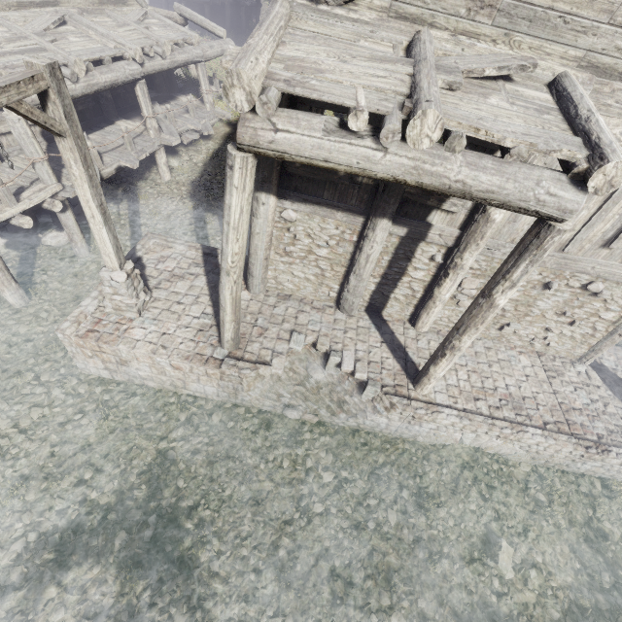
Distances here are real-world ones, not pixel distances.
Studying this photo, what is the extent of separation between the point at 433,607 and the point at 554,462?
446cm

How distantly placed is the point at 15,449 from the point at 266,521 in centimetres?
556

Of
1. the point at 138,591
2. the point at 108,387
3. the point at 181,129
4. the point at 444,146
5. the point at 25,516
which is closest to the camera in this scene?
the point at 444,146

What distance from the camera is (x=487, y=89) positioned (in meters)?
4.42

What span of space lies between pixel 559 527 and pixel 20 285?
1553cm

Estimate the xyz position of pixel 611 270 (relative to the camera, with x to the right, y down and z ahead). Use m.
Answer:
(6.69, -0.90, 6.91)

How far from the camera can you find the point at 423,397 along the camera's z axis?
734cm

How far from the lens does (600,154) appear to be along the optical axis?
3.71m

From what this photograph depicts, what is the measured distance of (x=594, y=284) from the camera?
23.6 ft

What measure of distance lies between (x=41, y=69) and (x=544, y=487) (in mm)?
12160

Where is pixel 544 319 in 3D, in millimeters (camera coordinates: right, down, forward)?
(6195, 219, 8242)

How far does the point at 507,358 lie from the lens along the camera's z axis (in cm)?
866

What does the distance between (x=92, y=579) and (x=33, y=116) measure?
7397 mm

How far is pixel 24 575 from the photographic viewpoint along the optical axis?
5.36m

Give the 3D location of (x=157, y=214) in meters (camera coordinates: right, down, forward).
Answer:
(-5.83, -3.69, 11.85)

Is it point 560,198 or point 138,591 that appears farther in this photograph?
point 138,591

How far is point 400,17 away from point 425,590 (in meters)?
9.80

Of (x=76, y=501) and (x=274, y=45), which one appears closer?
(x=274, y=45)

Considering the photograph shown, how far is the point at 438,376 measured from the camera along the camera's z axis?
6824 millimetres

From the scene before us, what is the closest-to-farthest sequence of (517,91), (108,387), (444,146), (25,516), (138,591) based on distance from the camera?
1. (444,146)
2. (517,91)
3. (138,591)
4. (25,516)
5. (108,387)

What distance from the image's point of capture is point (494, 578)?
6.14m

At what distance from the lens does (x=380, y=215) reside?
6410mm

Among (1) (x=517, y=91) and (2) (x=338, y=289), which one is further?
(2) (x=338, y=289)
